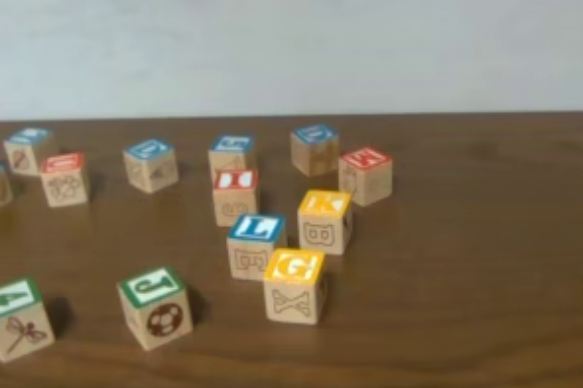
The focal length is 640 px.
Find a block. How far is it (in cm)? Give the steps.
Pixel: (154, 292)
Opposite edges: (144, 275), (169, 339)
Span in pixels = sqrt((169 - 144)^2 + (339 - 275)^2) = 69 px
Actual span ≈ 3.8 cm
Depth = focal length * actual span / span in pixels = 640 * 3.8 / 69 = 35.2 cm
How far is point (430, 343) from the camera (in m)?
0.346
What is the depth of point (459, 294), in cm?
38.0
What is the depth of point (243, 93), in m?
0.614
